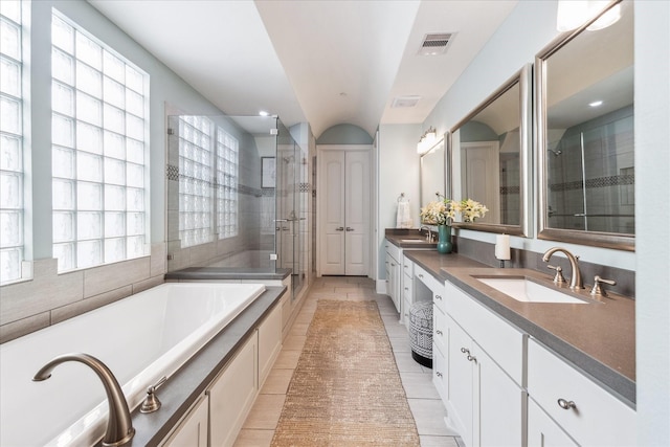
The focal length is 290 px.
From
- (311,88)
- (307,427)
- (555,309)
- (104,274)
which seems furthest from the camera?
(311,88)

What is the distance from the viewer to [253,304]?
2.02 metres

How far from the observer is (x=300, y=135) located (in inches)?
168

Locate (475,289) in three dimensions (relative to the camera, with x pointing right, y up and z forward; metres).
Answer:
(0.58, -0.27, 1.19)

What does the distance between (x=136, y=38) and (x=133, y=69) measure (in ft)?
0.72

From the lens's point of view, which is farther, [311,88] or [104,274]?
[311,88]

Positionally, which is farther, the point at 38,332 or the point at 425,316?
the point at 425,316

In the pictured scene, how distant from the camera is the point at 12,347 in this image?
1.24m

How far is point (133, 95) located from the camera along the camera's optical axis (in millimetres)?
2213

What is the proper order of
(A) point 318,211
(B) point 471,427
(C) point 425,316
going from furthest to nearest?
(A) point 318,211 → (C) point 425,316 → (B) point 471,427

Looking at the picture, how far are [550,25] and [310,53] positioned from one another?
78.9 inches

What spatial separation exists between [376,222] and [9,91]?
369 centimetres

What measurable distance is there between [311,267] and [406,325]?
2.07 meters

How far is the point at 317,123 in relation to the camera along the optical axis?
464 centimetres

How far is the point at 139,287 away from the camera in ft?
7.11

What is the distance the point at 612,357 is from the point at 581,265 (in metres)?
0.82

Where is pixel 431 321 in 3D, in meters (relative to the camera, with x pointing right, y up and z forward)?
(0.73, -0.74, 2.16)

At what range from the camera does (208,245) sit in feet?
9.11

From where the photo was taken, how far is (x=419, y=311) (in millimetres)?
2266

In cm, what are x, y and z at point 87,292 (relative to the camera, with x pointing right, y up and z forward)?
(-150, -42, 174)

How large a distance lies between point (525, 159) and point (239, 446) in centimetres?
216

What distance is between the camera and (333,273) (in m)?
5.36

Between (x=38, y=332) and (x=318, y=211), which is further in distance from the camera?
(x=318, y=211)
